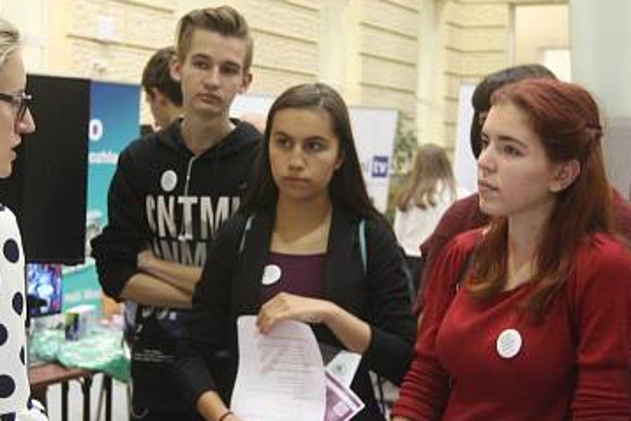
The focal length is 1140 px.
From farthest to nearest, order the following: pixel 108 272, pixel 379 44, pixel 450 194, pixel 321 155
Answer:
pixel 379 44 > pixel 450 194 > pixel 108 272 > pixel 321 155

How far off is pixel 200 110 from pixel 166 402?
0.70m

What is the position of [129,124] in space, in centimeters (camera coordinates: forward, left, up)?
(563, 91, 42)

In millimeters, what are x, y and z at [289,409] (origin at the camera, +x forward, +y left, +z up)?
(2226, 50, -391)

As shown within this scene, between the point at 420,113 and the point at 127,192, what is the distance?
41.4 ft

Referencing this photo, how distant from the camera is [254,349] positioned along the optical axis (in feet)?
7.46

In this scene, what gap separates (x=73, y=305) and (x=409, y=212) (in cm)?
283

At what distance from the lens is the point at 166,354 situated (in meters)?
2.72

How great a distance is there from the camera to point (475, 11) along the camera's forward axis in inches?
619

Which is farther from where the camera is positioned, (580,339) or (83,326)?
(83,326)

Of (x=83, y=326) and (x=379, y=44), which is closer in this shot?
(x=83, y=326)

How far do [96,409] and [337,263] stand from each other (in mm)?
3936

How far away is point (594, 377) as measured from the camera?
5.92ft

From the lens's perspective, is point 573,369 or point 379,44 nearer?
point 573,369

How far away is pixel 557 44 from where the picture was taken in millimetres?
15325

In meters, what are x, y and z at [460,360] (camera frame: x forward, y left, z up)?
(1.91, -0.24, -0.25)

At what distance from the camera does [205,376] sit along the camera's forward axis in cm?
233

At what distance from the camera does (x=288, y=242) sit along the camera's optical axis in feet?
7.75

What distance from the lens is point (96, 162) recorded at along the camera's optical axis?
5.34 m

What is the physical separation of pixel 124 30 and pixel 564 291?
716cm

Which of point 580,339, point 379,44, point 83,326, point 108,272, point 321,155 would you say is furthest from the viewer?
point 379,44

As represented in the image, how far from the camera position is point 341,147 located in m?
2.34

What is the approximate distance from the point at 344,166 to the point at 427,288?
352 millimetres
